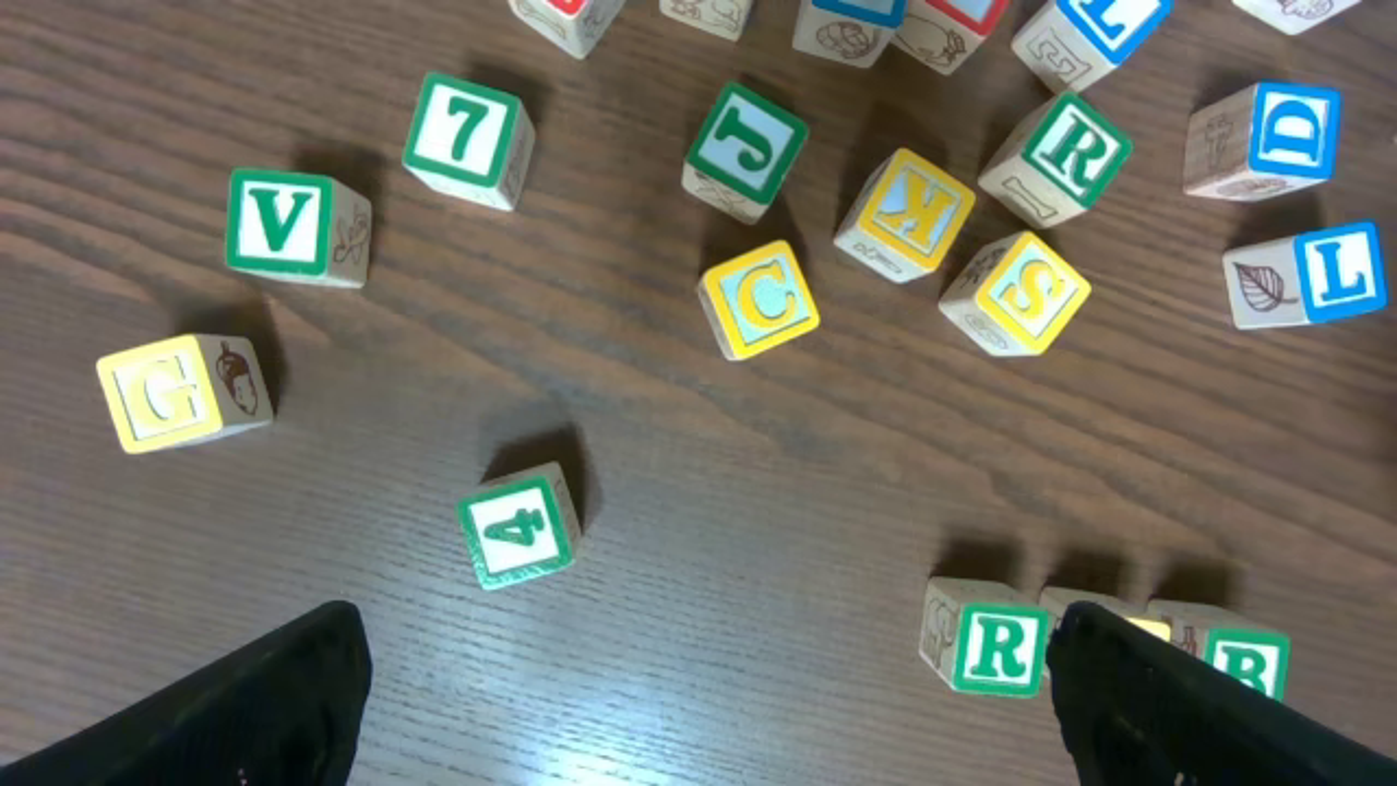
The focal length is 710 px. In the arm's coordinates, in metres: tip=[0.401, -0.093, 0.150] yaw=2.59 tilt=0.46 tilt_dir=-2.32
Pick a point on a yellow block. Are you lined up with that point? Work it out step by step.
Yellow block: pixel (765, 313)
Where the gripper would land: (656, 486)
Offset right in the image ≈ 0.032 m
Offset up in the image ≈ 0.059 m
Image right, in the arm's axes = (cos(yaw), sin(yaw)) = (cos(2.59), sin(2.59)) = (-0.852, 0.524)
Image up, in the arm's axes = (-sin(yaw), cos(yaw)) = (-0.524, -0.852)
Move = offset right · image right + offset up · image up = 0.032 · (-0.852, 0.524) + 0.059 · (-0.524, -0.852) = (-0.058, -0.033) m
Target = tip + move = (0.401, -0.093) + (-0.058, -0.033) = (0.343, -0.126) m
Distance to move = √((-0.058)² + (-0.033)²) = 0.067 m
Lined up (within 0.02 m)? 0.067 ≥ 0.02, so no
